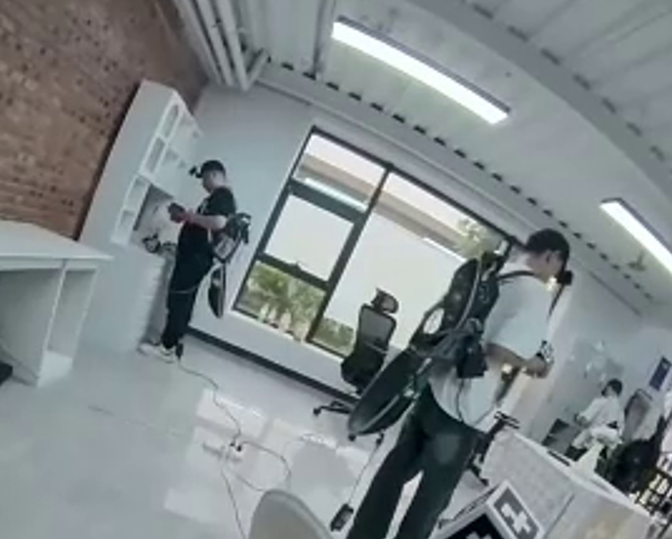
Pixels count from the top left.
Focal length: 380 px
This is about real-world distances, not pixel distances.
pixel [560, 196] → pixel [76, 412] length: 4.25 m
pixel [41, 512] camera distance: 0.85 m
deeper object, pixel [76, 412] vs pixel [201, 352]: pixel [201, 352]
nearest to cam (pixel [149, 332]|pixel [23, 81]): pixel [23, 81]
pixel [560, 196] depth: 3.58 m
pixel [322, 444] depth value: 2.45 m
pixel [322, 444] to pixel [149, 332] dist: 1.65 m
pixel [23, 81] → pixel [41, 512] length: 1.87 m
